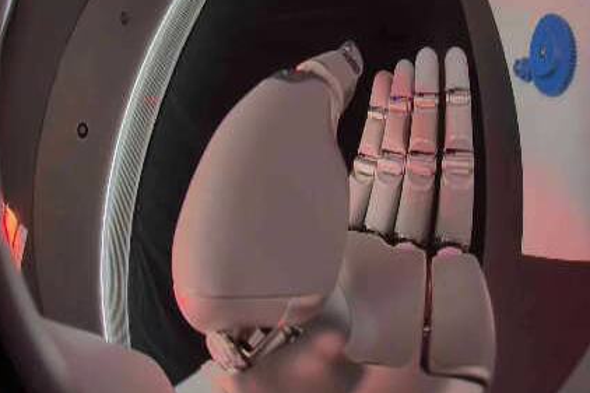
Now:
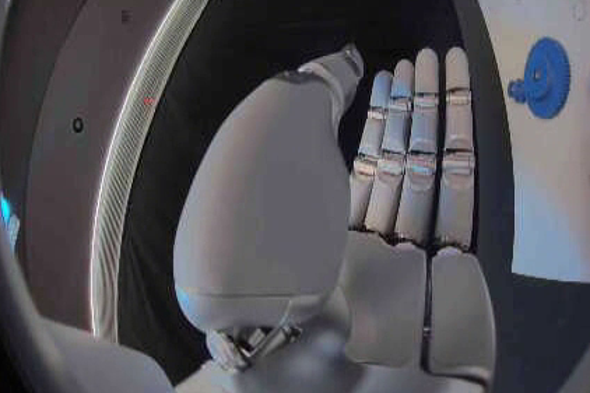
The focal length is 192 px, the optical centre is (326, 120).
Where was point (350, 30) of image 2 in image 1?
[350, 21]
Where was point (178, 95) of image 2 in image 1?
[181, 93]
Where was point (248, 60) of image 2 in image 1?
[249, 54]
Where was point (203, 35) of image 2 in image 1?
[203, 32]
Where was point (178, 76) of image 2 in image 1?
[180, 74]
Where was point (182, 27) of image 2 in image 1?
[182, 25]
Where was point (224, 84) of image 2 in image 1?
[226, 79]
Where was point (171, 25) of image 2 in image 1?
[171, 24]
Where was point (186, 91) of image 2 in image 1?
[189, 89]
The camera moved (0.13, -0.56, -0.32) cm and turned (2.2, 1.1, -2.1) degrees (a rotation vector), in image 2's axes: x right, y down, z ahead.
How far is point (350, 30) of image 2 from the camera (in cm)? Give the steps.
Same point in image 1: (350, 21)
Lens distortion: too large to triangulate
Estimated depth: about 85.0 cm
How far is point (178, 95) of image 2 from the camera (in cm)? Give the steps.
Same point in image 1: (181, 93)
Lens distortion: too large to triangulate
Estimated depth: about 100.9 cm
